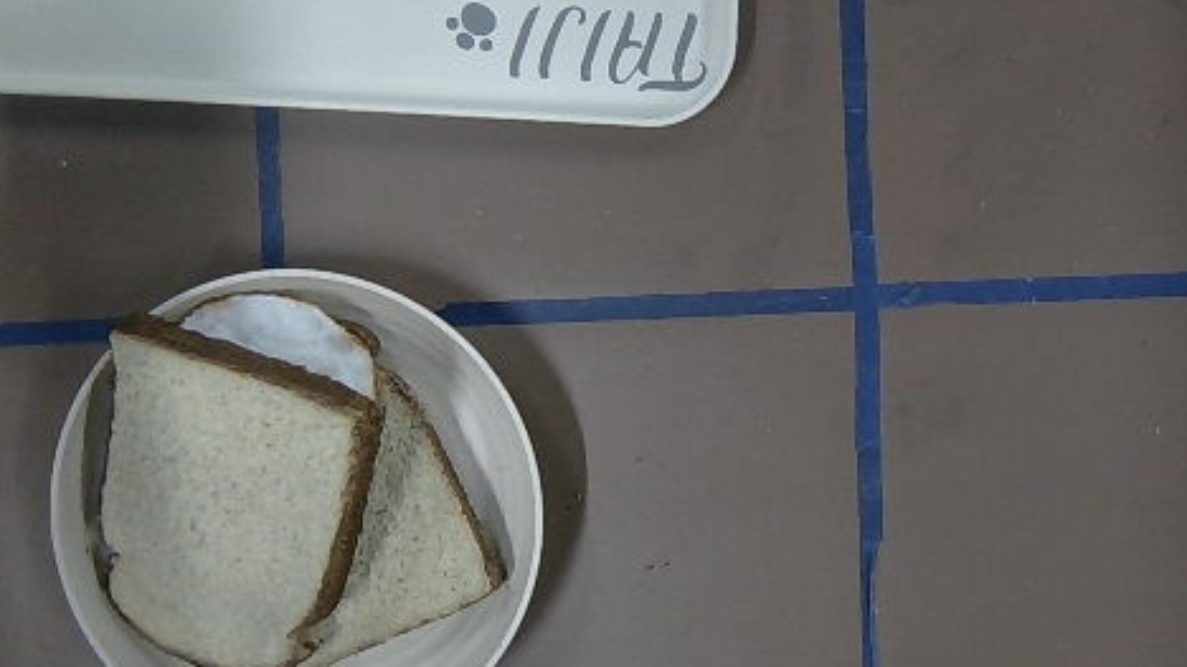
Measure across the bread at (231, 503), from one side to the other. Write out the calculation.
Real span ≈ 10.8 cm
Edges: (104, 476), (359, 532)
Apparent span = √((359 − 104)² + (532 − 476)²) = 261 px
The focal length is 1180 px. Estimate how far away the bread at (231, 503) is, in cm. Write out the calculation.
Distance from the camera = focal length × real span / apparent span = 1180 × 10.8 / 261 = 48.8 cm
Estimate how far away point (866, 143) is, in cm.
47.8
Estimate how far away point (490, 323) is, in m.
0.488
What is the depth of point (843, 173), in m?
0.479
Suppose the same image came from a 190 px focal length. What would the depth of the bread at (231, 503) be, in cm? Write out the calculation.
Distance from the camera = focal length × real span / apparent span = 190 × 10.8 / 261 = 7.9 cm
